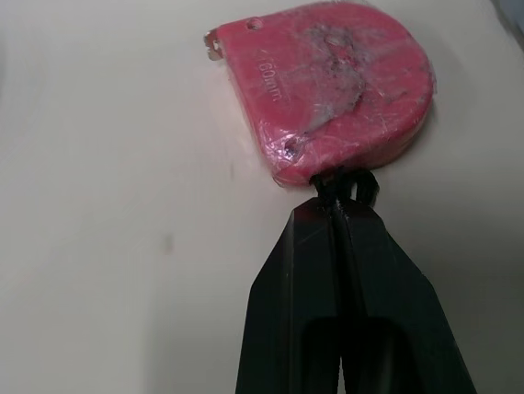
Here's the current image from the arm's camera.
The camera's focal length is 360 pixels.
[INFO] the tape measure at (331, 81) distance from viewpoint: 10.0 centimetres
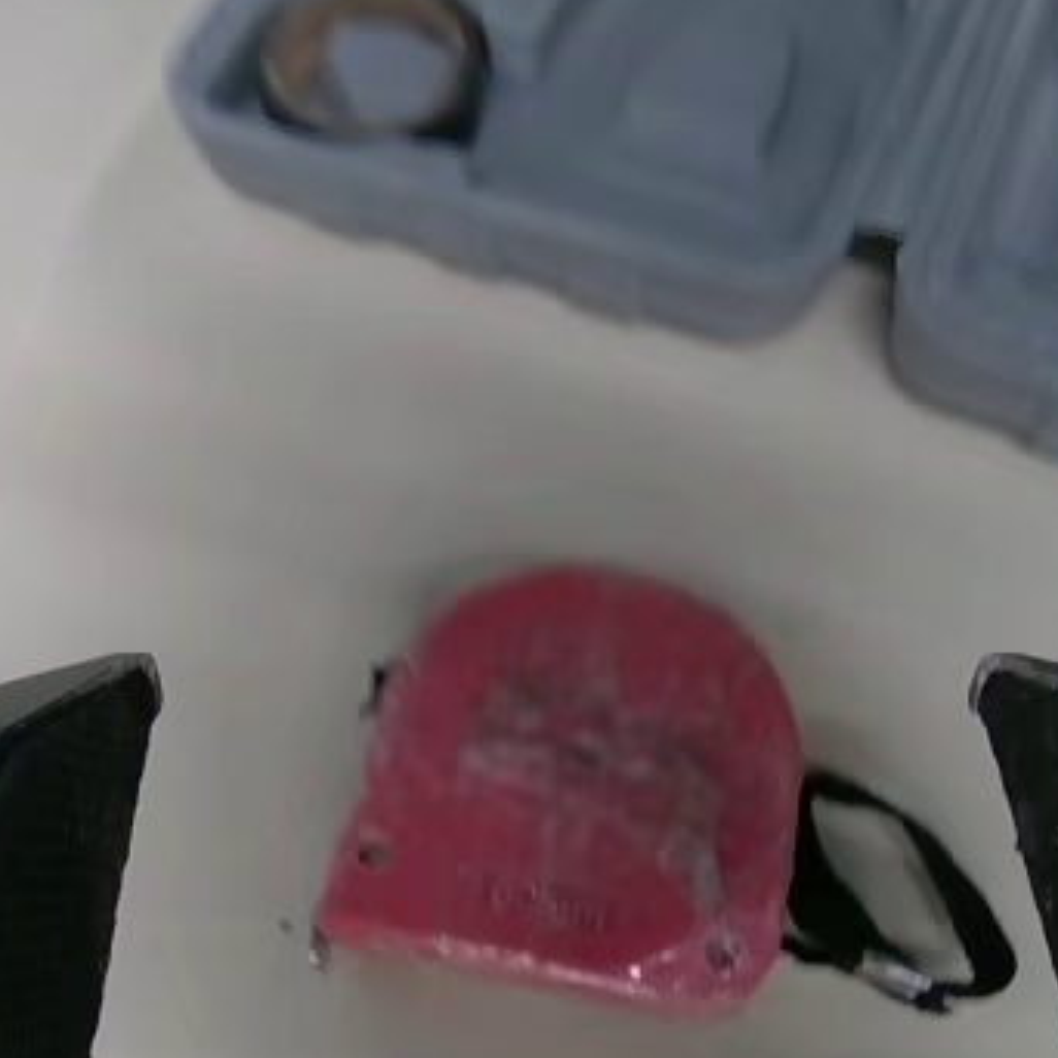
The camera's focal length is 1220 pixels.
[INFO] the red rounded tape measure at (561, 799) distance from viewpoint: 15.3 centimetres
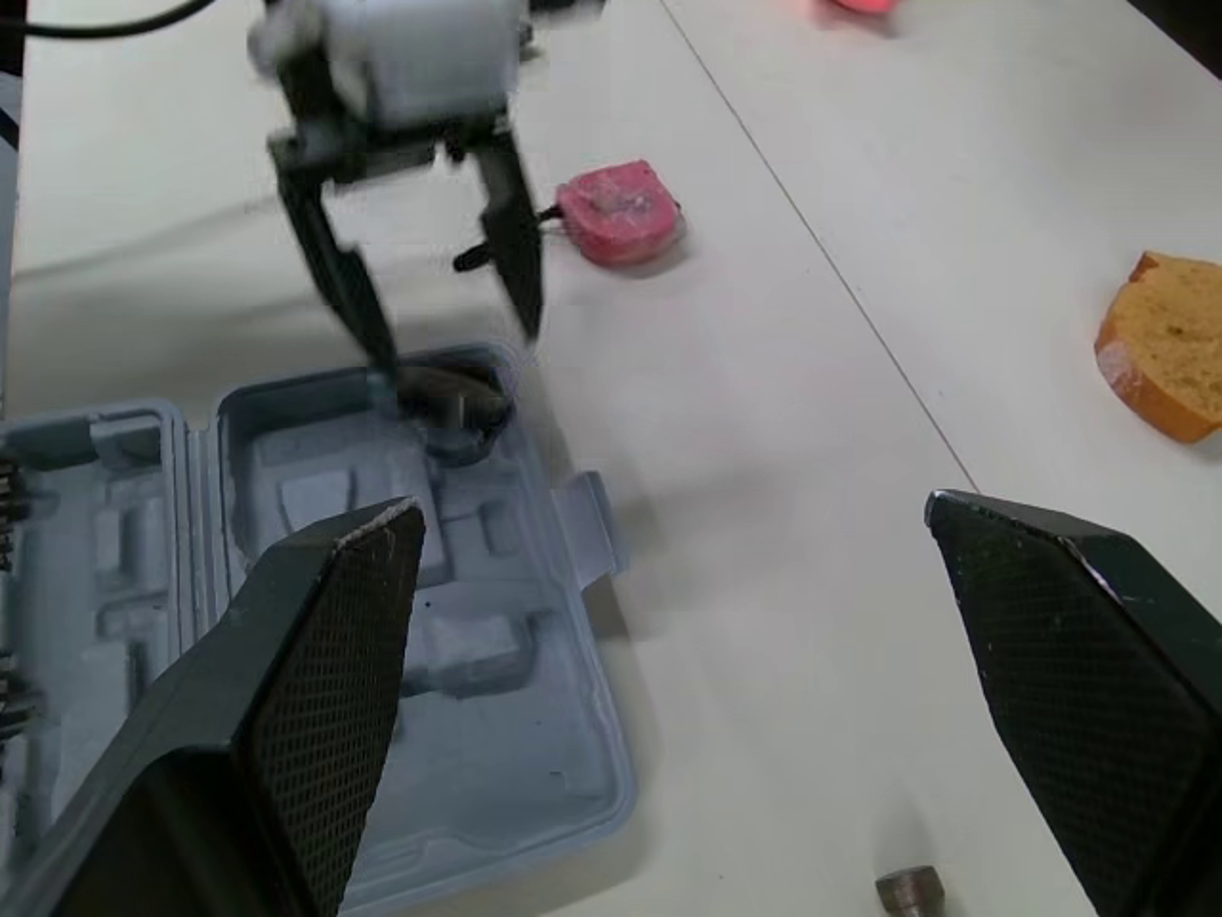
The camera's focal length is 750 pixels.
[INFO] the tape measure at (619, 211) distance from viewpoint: 38.2 centimetres
